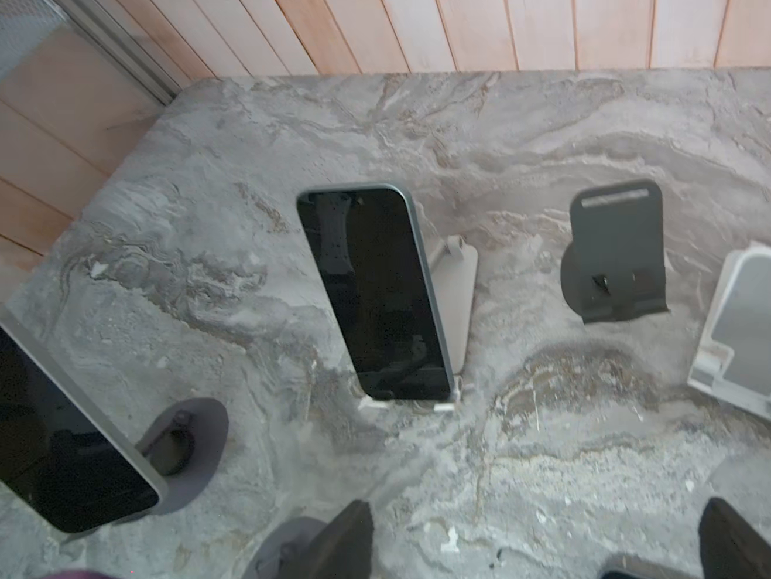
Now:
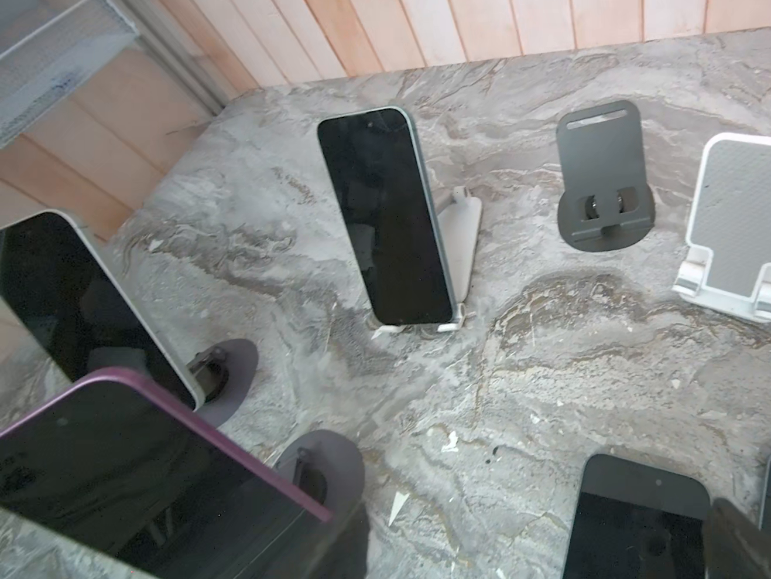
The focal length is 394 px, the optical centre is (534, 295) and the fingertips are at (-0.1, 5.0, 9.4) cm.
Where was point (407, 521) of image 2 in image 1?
out of view
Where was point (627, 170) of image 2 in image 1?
[646, 253]
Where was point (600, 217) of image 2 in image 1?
[612, 295]
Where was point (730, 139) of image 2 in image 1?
[768, 254]
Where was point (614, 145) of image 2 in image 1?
[633, 227]
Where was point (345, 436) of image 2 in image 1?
[332, 527]
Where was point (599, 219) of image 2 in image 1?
[611, 297]
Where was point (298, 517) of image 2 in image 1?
out of view
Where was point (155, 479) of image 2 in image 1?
out of view
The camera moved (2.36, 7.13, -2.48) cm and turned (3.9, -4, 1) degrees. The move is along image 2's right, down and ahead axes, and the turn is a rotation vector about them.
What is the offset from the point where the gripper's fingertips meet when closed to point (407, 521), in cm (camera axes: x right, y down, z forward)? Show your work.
Match in image 1: out of view, so can't triangulate
Depth ~ 25.2 cm
Right of the camera ~ -8.1 cm
Down from the camera ~ 13.5 cm
From the fingertips = (right, down, depth) - fingertips = (-8.1, 13.5, 25.2) - (-0.1, 5.0, 9.4) = (-8.0, 8.5, 15.8) cm
Would closing now pinch that exact spot? no
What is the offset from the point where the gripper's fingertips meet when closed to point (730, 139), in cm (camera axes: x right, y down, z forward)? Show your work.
Match in image 1: (768, 254)
Lens distortion: small
With the camera's turn undone = (768, 254) rotated by (-3.9, 4, -1) degrees = (805, 275)
Parallax in y = 275 - 139 = 136 px
Pixels from centre = 275 - 295 = -20 px
Depth = (focal length * move down - pixels from centre * move ahead) / parallax = (394 * 7.13 - (-20) * (-2.48)) / 136 = (2809.22 - 49.6) / 136 = 2759.62 / 136 = 20.3 cm
Right of the camera ~ 10.2 cm
Down from the camera ~ -7.6 cm
From the fingertips = (right, down, depth) - fingertips = (10.2, -7.6, 20.3) - (-0.1, 5.0, 9.4) = (10.3, -12.6, 10.9) cm
Would closing now pinch that exact spot? no
